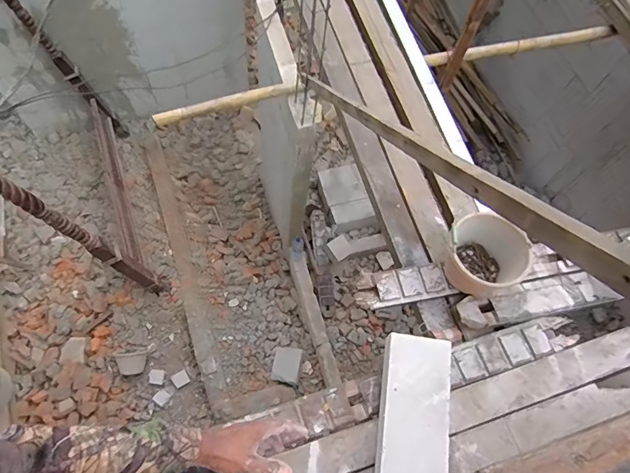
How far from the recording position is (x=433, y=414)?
4.287 feet

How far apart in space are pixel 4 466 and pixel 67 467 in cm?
7.5

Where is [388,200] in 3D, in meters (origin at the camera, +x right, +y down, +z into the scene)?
(0.317, -0.154, 1.836)

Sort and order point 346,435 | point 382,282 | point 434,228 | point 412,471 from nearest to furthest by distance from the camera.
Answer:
point 412,471, point 346,435, point 382,282, point 434,228

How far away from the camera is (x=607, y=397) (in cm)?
146.2

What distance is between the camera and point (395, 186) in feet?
6.07

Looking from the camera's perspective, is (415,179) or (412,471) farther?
(415,179)

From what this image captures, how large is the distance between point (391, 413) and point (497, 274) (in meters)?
0.66

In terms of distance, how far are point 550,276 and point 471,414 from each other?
0.63m

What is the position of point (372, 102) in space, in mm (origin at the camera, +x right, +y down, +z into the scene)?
(291, -675, 2179)

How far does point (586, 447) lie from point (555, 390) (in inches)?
7.87

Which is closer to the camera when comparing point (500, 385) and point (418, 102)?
point (500, 385)

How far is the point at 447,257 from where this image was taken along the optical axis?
5.322ft

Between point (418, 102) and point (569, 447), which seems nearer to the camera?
point (569, 447)

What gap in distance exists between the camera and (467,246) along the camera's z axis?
1.63m

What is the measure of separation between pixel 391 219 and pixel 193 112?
1120 millimetres

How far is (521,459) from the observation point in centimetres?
134.9

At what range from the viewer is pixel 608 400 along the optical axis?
1456 millimetres

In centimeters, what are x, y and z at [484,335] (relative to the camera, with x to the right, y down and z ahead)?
(62.5, 37.0, 154.7)

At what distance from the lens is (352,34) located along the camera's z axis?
2190mm

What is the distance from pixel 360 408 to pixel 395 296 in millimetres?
426

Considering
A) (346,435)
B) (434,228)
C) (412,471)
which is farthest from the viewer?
(434,228)

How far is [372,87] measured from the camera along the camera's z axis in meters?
2.18
